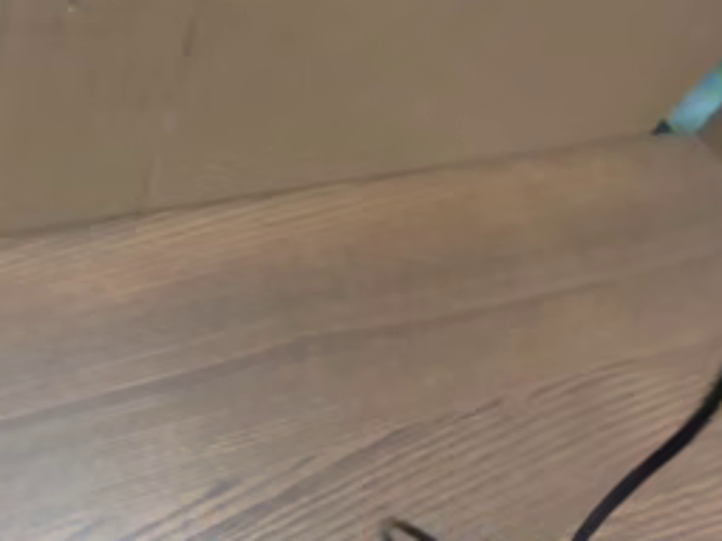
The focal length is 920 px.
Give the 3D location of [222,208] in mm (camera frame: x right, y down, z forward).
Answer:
(-129, -57, 842)

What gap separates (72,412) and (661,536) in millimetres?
489

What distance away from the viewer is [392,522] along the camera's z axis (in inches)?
27.75

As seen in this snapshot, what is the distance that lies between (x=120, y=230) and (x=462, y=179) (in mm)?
385

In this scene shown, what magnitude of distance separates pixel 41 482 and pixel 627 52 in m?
0.725

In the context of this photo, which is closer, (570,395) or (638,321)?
(570,395)

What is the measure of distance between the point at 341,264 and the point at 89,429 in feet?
0.972

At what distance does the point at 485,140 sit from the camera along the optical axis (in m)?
1.001

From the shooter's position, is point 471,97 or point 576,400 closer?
point 576,400

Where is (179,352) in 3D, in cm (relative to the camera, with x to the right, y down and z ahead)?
(-14.5, 6.6, 72.4)

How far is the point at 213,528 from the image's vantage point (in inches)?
25.31

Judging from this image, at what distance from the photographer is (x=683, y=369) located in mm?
941

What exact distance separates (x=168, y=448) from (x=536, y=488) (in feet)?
1.005

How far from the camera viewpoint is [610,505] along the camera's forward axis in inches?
31.14

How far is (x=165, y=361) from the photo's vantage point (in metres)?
0.715

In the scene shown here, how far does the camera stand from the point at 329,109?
82.5 centimetres

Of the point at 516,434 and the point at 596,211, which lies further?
the point at 596,211

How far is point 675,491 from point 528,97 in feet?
1.310

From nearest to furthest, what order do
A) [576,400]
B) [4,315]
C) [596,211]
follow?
[4,315]
[576,400]
[596,211]

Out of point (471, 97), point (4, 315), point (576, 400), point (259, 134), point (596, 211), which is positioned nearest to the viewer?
point (4, 315)

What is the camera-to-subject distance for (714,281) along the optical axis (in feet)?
3.443

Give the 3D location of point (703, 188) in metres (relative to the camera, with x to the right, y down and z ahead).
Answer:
(0.386, -0.093, 1.153)

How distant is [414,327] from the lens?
0.840 metres
